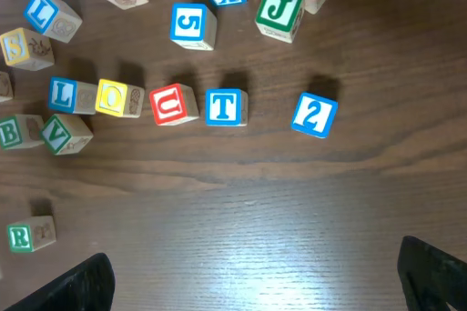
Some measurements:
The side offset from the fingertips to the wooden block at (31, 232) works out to nine inches left.
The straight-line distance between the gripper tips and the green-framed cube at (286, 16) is eight inches.
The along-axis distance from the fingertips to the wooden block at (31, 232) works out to seven inches.
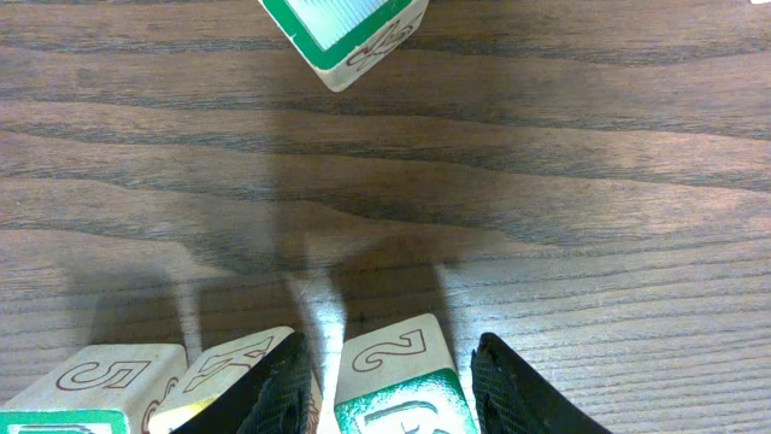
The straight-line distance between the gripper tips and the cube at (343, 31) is three inches.
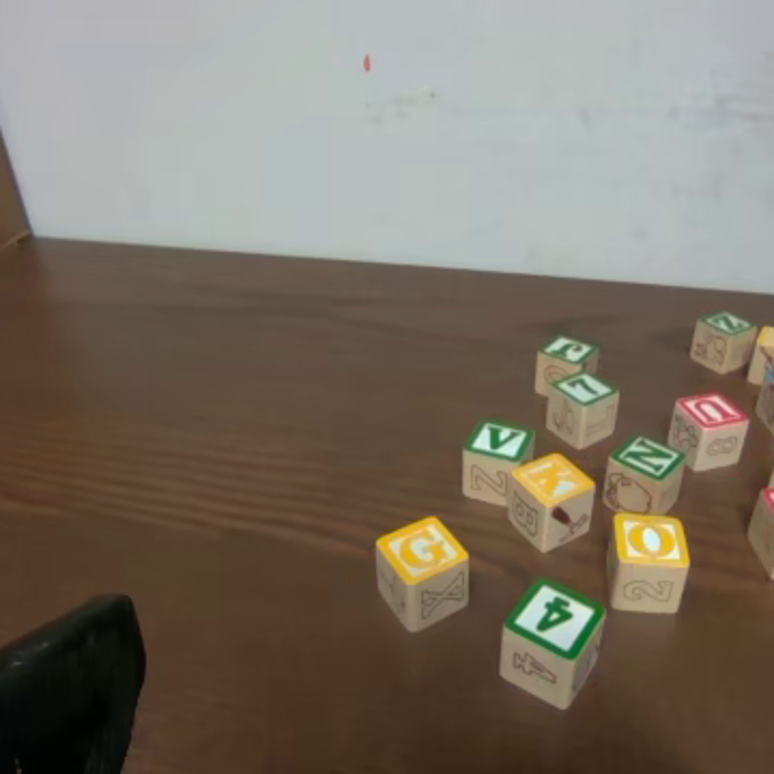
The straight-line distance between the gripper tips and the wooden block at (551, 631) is seven inches.
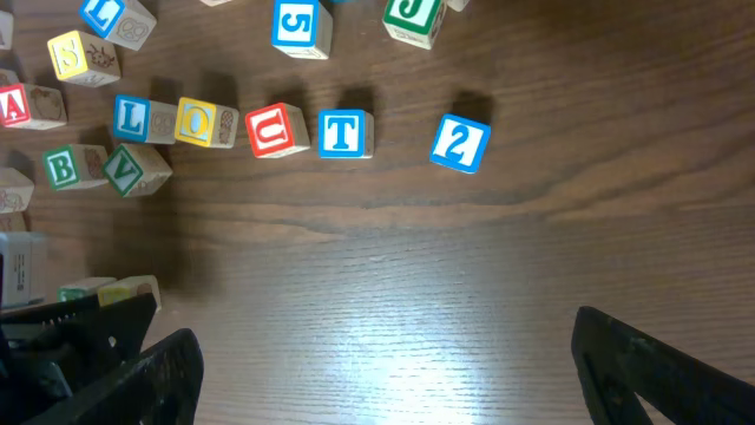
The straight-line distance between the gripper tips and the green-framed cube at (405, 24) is eight inches.
